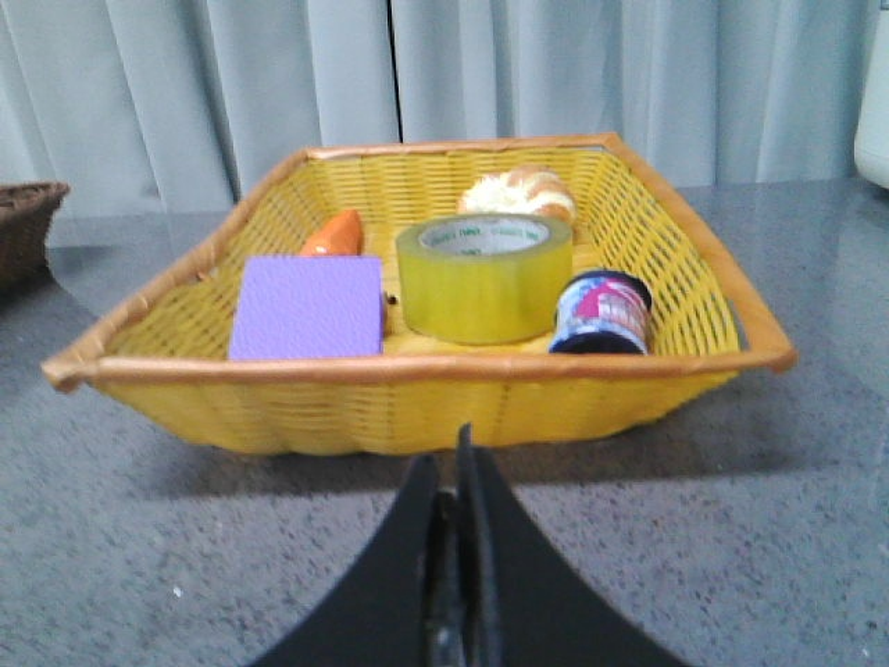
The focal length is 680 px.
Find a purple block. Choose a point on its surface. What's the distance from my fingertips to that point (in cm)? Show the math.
Where the fingertips would meet: pixel (457, 505), depth ~ 11.7 cm
Purple block: pixel (303, 306), depth ~ 29.0 cm
Forward = object depth - fingertip depth = 29.0 - 11.7 = 17.3 cm
Right of the fingertips ~ -6.1 cm
Down from the fingertips ~ -3.7 cm
Straight-line distance = sqrt(forward**2 + right**2 + down**2) = sqrt(17.3**2 + (-6.1)**2 + (-3.7)**2) = 18.7 cm
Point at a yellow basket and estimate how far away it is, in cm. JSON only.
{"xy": [254, 395], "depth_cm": 26.5}
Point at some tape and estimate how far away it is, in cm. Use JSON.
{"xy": [482, 277], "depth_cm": 38.1}
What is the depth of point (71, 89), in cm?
74.3
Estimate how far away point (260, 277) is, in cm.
30.1
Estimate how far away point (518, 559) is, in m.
0.080
